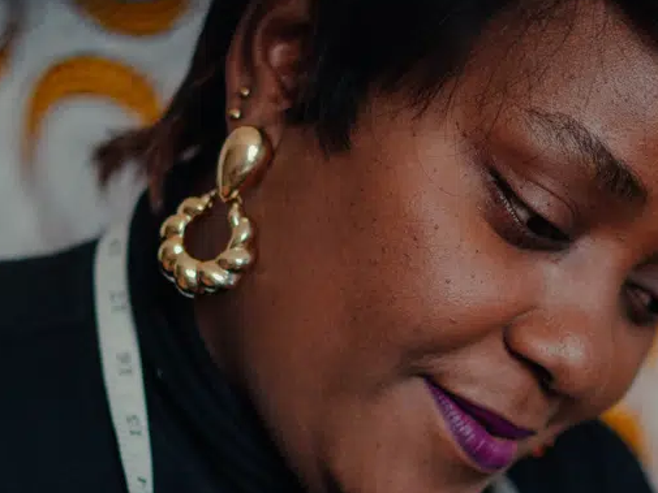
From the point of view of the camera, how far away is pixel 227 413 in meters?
0.61

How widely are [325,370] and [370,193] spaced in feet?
0.25

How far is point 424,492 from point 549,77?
18 cm

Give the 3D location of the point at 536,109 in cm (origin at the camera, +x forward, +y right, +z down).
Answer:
(53, 7, -5)

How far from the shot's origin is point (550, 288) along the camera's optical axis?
54cm

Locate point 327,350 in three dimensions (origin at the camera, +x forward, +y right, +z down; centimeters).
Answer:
(59, 0, 4)

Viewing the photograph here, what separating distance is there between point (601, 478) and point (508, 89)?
291 millimetres

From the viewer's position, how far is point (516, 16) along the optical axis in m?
0.54

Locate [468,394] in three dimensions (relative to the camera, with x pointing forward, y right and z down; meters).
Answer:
(0.56, 0.05, 0.06)

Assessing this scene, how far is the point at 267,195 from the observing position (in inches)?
23.4

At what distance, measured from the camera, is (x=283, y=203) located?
59 cm

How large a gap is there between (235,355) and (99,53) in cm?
13

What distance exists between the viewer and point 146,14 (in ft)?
1.84

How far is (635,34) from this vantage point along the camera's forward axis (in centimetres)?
53

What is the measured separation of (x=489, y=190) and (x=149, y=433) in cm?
17

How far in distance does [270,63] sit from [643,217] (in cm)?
16

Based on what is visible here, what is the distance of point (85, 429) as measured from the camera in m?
0.56

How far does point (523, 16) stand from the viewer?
54cm
